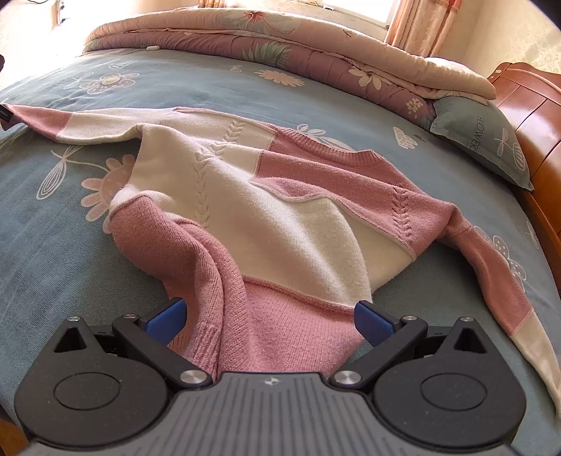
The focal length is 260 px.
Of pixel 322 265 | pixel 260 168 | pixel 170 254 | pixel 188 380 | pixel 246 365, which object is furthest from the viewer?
pixel 260 168

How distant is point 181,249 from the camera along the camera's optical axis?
170mm

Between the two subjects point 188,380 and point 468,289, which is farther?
point 468,289

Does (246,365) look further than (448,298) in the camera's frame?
No

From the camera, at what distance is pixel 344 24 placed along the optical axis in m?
1.63

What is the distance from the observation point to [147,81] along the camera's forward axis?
490mm

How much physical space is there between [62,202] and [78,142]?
4.91 inches

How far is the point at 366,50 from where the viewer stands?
65.0cm

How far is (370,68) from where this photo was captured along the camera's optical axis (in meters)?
0.70

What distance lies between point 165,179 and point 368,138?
1.365ft

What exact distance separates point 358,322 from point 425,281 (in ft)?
0.61

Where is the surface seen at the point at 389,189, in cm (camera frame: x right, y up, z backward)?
(14.1, 6.3, -28.8)

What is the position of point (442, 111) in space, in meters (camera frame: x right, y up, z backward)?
(0.554, 0.423, -0.635)

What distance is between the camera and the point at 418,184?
1.353 ft

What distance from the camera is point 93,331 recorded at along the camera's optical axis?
0.248 ft

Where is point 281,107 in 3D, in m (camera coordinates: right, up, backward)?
(0.020, 0.280, -0.498)

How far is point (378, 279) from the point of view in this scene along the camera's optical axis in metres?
0.22

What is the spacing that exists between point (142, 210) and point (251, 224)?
8.9 centimetres

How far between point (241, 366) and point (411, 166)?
492 mm

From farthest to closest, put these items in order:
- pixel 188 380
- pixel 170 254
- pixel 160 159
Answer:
pixel 160 159 > pixel 170 254 > pixel 188 380

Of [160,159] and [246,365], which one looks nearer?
[246,365]

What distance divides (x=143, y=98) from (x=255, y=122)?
0.26m

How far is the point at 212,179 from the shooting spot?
0.24 meters
